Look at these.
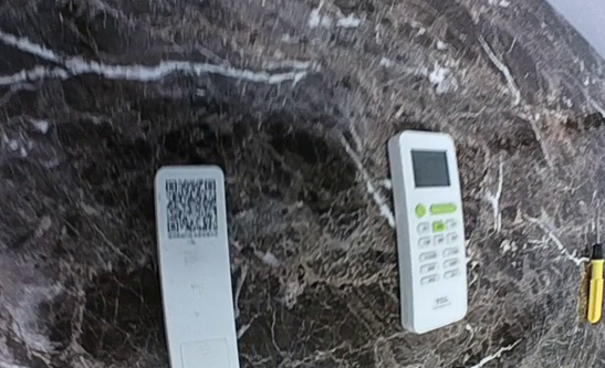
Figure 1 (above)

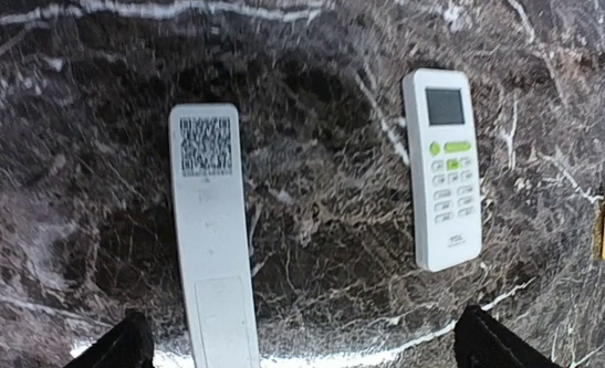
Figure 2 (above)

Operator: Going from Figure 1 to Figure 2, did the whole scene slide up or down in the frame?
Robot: Up.
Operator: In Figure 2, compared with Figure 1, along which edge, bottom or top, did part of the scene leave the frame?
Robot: Top.
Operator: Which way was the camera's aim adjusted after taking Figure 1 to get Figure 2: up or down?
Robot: Down.
